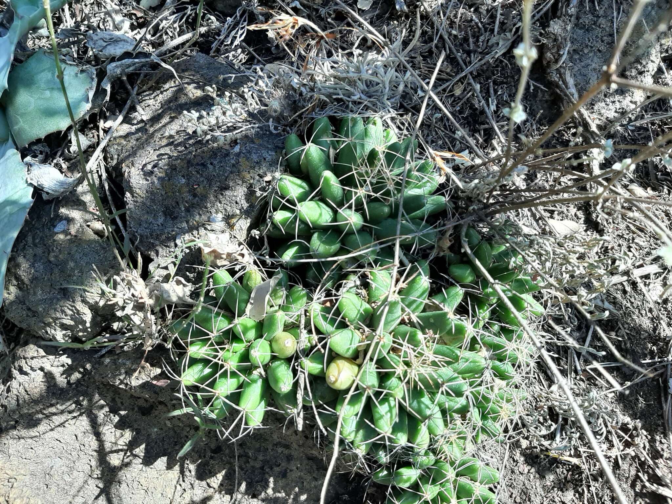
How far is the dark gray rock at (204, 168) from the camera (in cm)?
26.7
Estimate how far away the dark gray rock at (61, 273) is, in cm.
27.3
